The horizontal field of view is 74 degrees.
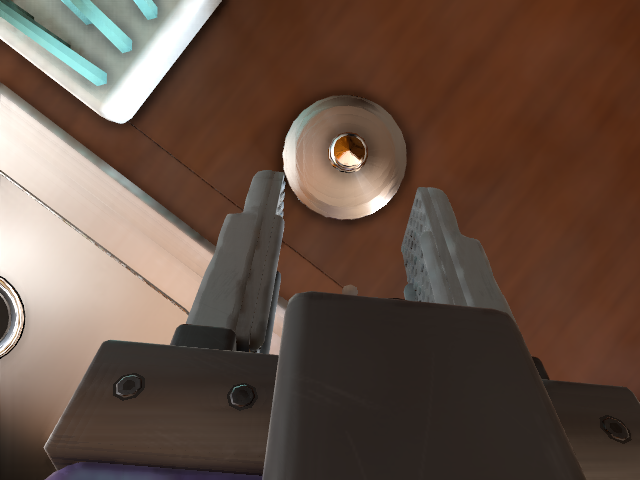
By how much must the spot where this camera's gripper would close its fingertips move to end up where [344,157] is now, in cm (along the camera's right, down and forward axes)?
(0.2, -3.0, 4.9)

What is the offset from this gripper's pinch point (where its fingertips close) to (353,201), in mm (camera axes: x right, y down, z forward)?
(8, -10, 70)

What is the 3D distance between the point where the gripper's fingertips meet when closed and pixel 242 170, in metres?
0.095

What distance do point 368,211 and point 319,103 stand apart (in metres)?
0.064

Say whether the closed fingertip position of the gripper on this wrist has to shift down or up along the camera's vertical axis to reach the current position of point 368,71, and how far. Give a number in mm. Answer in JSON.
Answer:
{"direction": "up", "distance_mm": 82}

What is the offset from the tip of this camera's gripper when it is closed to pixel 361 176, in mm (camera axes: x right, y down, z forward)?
(13, -23, 69)

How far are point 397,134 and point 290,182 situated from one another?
0.063 metres

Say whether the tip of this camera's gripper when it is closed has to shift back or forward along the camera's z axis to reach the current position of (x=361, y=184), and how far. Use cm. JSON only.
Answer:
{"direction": "forward", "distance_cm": 6.9}

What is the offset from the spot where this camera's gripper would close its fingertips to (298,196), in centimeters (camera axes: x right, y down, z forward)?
(-2.1, -1.3, 7.1)

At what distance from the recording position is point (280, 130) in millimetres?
232

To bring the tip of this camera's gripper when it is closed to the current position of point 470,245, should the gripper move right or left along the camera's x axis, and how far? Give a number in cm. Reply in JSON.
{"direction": "right", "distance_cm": 3.4}

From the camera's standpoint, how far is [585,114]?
237 mm

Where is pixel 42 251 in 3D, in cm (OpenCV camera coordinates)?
(-26.1, 1.1, 39.7)

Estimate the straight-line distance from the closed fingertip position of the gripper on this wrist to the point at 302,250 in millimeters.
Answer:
81

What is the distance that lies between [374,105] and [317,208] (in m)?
0.063

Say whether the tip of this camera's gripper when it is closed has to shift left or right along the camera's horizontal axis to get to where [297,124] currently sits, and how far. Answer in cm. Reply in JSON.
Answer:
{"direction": "left", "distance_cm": 2.2}

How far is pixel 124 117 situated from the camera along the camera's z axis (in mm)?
216

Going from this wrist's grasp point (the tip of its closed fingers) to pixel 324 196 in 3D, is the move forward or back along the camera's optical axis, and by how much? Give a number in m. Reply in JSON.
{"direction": "forward", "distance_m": 0.069}

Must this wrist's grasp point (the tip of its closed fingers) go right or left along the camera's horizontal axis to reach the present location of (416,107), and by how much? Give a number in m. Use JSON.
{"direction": "right", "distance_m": 0.044}

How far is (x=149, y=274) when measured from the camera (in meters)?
0.230
